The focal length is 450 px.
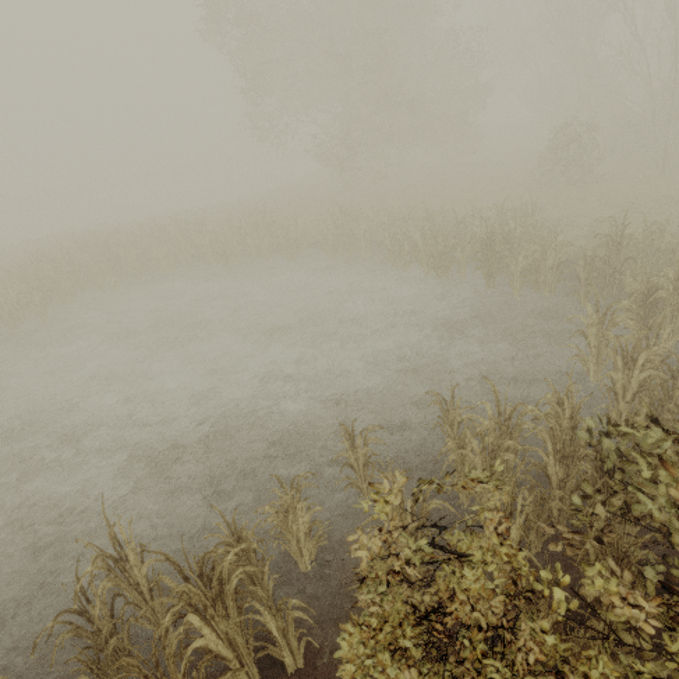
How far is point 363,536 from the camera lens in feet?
7.54

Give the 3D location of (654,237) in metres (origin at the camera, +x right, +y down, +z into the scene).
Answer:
(8.27, -2.67, 11.06)

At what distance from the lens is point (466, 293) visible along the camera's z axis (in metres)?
12.9

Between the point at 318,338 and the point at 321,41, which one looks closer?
the point at 318,338

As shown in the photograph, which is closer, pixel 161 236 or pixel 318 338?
pixel 318 338

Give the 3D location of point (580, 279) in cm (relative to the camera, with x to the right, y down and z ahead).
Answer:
(597, -148, 1056)

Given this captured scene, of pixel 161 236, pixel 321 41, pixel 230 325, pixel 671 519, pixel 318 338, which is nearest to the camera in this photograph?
pixel 671 519

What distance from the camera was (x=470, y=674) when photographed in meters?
2.20

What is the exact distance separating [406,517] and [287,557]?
86.9 inches

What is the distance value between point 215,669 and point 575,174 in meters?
24.9

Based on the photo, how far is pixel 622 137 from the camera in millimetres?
23482

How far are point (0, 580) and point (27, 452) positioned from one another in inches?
138

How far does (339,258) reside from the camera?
17994mm

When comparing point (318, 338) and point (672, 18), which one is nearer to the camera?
point (318, 338)

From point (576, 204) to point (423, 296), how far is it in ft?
32.2

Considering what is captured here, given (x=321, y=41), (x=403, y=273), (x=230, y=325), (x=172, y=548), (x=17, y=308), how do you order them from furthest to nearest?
(x=321, y=41) > (x=17, y=308) > (x=403, y=273) > (x=230, y=325) > (x=172, y=548)

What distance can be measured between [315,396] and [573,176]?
19785 millimetres

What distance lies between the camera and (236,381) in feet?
35.9

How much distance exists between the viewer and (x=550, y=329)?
10.3 m

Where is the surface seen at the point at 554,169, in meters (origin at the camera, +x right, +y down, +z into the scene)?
(10.73, -8.47, 21.47)
